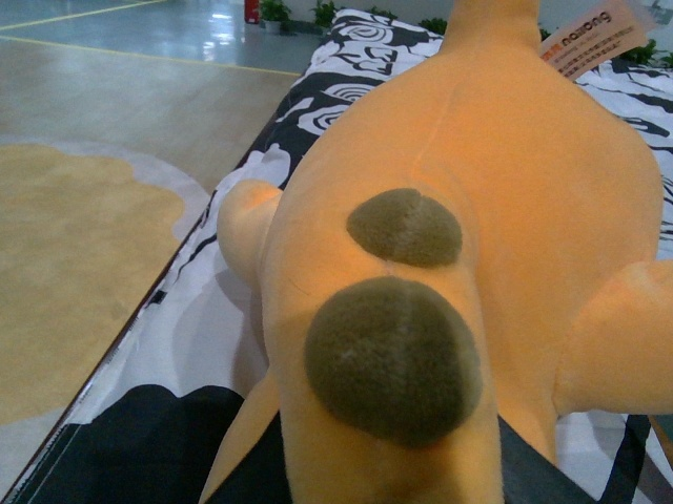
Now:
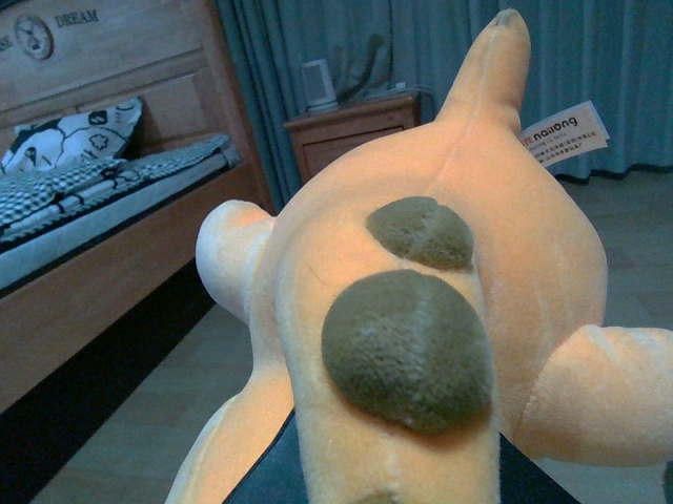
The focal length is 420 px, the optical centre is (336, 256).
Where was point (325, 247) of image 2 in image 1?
moved
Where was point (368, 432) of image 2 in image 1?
moved
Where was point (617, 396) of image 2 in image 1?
moved
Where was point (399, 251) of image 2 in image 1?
moved
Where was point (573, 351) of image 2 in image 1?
moved
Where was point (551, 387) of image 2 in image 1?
moved
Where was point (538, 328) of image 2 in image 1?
moved
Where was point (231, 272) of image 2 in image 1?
moved
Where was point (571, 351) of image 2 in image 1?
moved
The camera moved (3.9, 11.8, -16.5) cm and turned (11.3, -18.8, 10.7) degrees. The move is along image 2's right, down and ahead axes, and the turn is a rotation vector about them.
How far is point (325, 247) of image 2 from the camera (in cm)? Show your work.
In image 1: it moved, so can't triangulate
Depth by eye ≈ 7.5 cm
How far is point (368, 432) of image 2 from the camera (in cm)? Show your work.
In image 1: it moved, so can't triangulate
Depth by eye ≈ 5.9 cm
